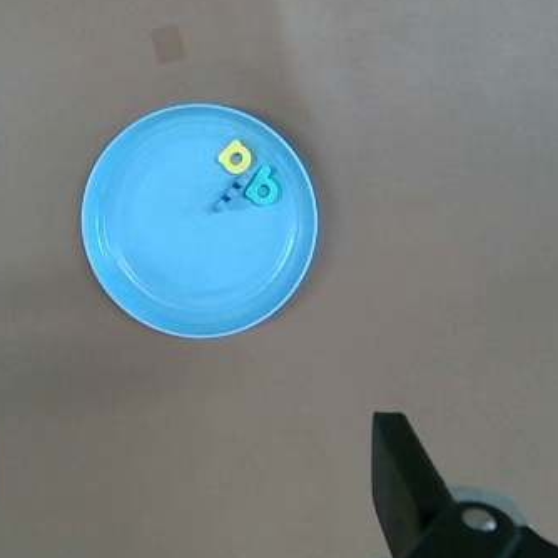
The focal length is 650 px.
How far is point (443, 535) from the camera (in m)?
0.101
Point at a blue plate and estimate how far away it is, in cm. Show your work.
Location: (194, 268)
Edge pixels: (82, 220), (316, 220)
Span in the image = 316 - 82 = 234 px
True span ≈ 19.7 cm
Depth = focal length · true span / span in the image = 650 · 19.7 / 234 = 54.7 cm
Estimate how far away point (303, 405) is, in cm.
57.4
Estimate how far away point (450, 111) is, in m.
0.549
